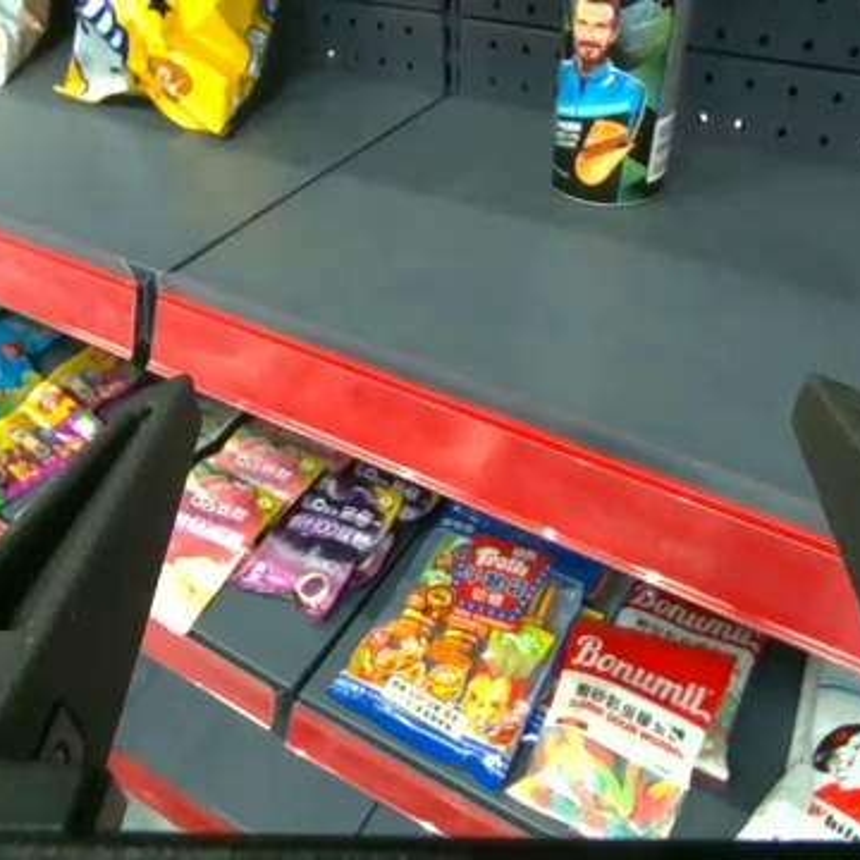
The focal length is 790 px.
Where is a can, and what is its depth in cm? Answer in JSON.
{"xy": [622, 34], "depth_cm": 37.1}
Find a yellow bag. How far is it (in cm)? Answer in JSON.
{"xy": [166, 48], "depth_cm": 49.8}
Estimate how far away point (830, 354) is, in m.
0.332
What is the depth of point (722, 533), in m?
0.275
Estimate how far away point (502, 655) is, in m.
0.661
